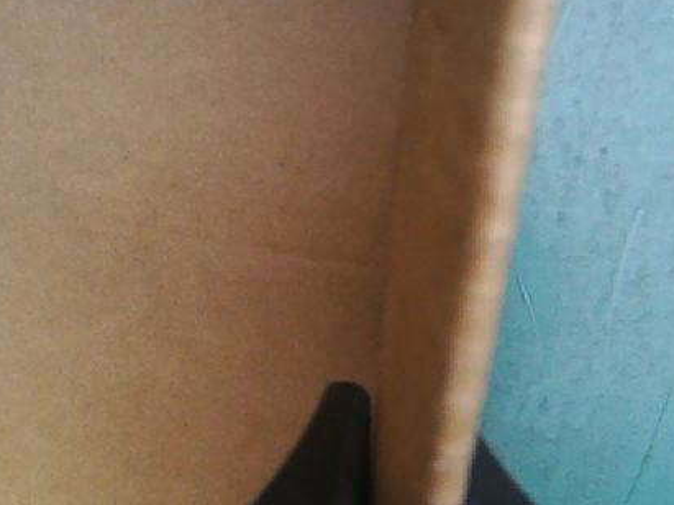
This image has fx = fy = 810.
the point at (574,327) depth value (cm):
21.5
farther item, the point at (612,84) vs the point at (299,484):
point at (612,84)
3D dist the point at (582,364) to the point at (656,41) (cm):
8.7
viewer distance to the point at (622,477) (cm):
21.8
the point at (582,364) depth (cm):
21.6
